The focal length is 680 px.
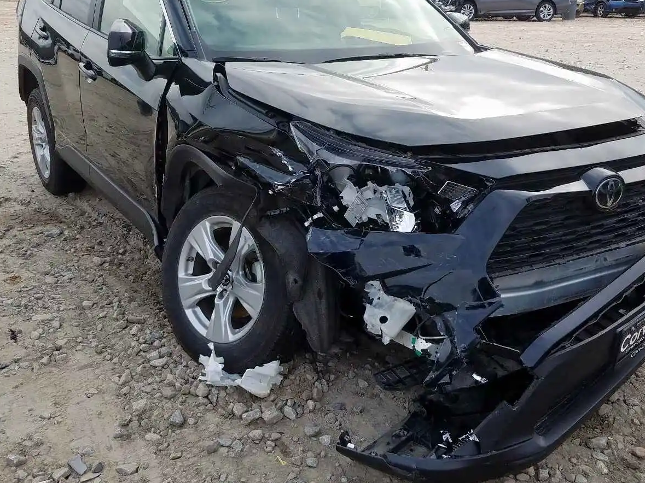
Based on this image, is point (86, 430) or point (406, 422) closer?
point (406, 422)

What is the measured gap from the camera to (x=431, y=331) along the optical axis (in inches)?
85.5

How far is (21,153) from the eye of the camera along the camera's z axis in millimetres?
6614

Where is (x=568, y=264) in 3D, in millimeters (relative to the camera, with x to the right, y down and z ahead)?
(858, 80, 2331)

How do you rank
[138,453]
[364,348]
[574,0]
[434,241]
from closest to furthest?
[434,241] < [138,453] < [364,348] < [574,0]

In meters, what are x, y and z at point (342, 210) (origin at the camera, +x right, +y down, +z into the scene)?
(0.07, -0.11, 2.32)

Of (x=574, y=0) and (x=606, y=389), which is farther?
(x=574, y=0)

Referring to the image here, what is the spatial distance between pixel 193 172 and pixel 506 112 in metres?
1.40

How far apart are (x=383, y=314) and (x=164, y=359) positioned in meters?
1.38

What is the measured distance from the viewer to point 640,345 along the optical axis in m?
2.46

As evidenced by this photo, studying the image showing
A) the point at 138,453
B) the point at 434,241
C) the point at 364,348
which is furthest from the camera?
the point at 364,348

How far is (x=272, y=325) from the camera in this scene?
2.66 meters

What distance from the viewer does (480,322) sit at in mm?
2045

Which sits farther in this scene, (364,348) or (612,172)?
(364,348)

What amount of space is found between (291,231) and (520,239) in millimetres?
823

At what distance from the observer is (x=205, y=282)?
9.69ft

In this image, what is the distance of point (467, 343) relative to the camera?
6.71ft

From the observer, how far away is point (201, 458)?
264cm

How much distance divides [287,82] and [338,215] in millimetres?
667

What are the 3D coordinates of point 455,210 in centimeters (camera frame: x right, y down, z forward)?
(43, -10, 219)

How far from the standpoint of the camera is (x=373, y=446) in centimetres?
223

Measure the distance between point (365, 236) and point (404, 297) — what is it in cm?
24

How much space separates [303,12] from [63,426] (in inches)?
88.8
